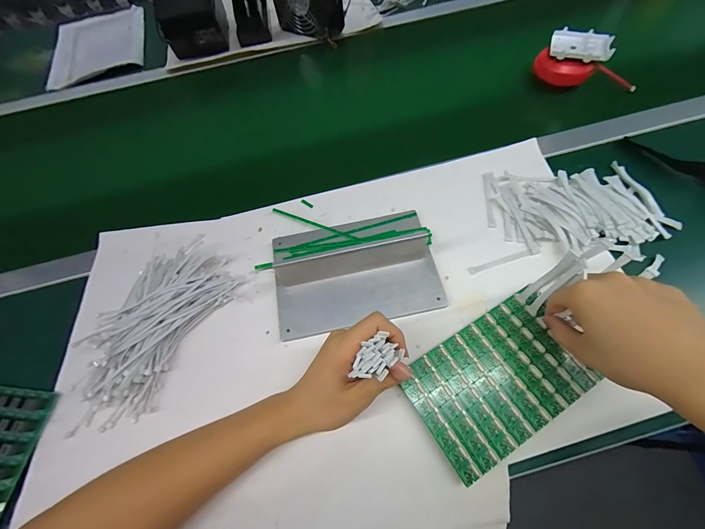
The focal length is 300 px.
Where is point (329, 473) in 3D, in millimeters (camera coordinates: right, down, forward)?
(-23, 206, 292)

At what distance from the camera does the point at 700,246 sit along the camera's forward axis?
0.418 meters

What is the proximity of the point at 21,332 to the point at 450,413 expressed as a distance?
528 millimetres

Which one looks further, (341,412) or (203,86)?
(203,86)

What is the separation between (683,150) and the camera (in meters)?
0.438

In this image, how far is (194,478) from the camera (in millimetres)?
251

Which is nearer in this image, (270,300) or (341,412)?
(341,412)

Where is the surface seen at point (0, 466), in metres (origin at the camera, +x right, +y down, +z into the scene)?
(-0.354, 0.204, 0.299)

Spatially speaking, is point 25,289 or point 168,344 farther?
point 25,289

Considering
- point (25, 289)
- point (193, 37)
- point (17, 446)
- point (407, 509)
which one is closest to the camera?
point (407, 509)

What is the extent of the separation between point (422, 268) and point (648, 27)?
153.1 cm

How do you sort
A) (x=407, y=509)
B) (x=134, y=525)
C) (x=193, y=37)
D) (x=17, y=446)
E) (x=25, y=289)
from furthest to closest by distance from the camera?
(x=193, y=37) → (x=25, y=289) → (x=17, y=446) → (x=407, y=509) → (x=134, y=525)

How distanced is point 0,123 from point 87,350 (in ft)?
1.887

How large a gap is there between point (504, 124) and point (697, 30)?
1185 millimetres

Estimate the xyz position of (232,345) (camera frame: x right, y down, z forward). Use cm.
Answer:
(-14.1, 9.5, 34.9)

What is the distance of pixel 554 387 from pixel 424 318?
142 mm

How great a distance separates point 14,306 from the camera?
0.395m

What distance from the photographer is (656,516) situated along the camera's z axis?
815 millimetres

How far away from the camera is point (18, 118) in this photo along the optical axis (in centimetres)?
56.9

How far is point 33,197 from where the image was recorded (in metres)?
0.661

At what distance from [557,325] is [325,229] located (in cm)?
28.4

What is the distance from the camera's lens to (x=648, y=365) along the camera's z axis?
8.12 inches

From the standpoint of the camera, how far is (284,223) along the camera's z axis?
420 millimetres
